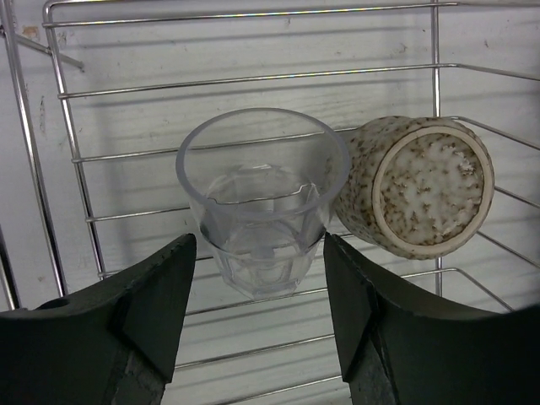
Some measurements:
Input: From the surface at (340, 382), how far is the surface at (89, 213)?
Output: 0.202 m
Input: whether the surface at (505, 117) is farther from the viewer than the surface at (89, 213)
Output: yep
Input: What distance separates the surface at (340, 382) from the camera?
Output: 0.235 m
Input: Tell which is farther away: the surface at (249, 62) or the surface at (352, 300).
Output: the surface at (249, 62)
Input: Using depth, how far is the surface at (249, 62) from the surface at (268, 345)?
Output: 0.179 m
Input: camera distance: the surface at (397, 137) less than the surface at (268, 345)?
Output: yep
